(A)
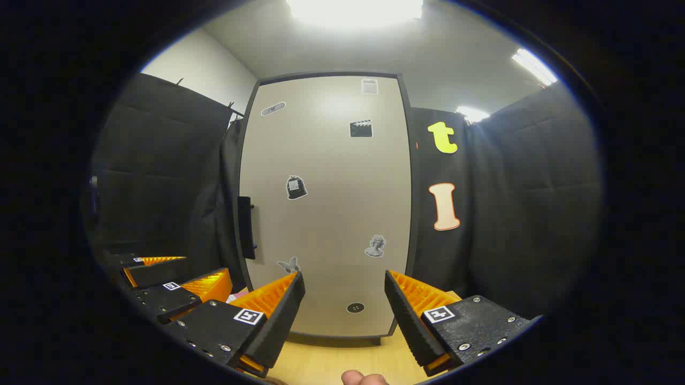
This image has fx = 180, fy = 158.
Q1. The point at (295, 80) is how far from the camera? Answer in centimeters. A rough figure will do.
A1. 32

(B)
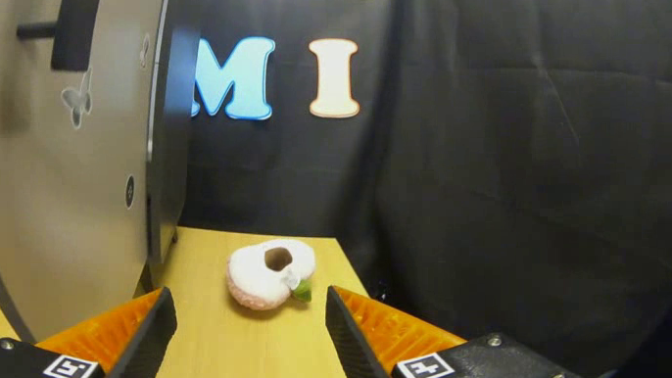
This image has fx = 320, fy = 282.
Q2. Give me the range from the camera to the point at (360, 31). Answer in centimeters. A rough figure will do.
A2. 90

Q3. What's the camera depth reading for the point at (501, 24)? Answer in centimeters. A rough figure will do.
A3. 67

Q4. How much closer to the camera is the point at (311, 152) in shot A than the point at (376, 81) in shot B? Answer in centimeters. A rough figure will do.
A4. 61

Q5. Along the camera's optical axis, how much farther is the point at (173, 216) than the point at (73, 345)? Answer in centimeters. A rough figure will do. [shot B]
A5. 48

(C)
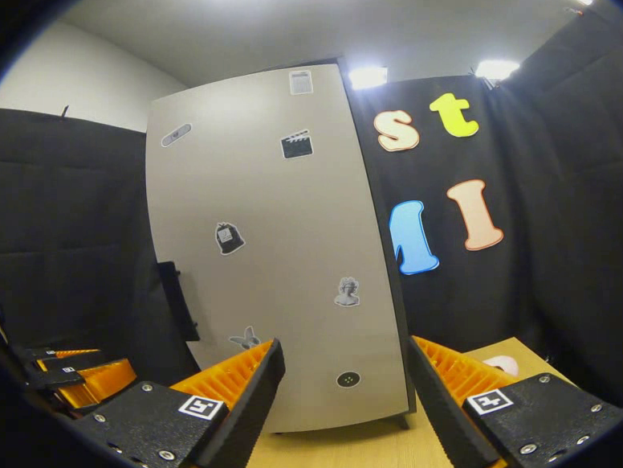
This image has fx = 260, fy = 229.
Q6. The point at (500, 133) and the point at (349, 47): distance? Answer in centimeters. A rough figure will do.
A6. 154

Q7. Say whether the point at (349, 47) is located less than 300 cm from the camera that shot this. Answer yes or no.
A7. Yes.

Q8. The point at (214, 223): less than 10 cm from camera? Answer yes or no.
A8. No.

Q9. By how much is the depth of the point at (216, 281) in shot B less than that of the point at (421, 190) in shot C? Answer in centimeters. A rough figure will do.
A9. 25

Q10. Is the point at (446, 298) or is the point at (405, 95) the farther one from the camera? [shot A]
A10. point at (405, 95)

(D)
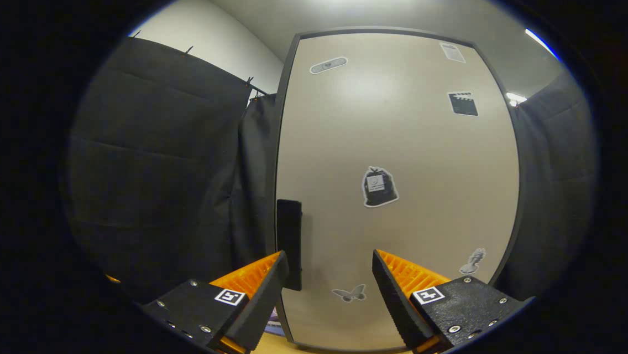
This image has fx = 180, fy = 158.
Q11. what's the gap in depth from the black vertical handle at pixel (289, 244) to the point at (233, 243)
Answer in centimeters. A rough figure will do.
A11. 60

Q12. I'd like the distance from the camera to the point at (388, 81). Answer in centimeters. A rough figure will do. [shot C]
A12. 96

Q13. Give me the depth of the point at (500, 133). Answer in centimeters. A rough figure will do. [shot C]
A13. 77

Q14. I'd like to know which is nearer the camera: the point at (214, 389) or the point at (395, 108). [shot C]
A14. point at (214, 389)

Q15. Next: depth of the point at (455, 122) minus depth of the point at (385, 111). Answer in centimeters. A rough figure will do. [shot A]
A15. 60

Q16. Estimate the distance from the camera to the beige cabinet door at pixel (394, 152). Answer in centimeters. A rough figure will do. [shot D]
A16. 20

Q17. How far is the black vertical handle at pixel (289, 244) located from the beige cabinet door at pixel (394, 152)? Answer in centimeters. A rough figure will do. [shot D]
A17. 18

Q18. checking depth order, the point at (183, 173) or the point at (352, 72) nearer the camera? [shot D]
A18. point at (352, 72)

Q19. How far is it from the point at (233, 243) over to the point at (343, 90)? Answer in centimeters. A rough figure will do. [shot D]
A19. 92

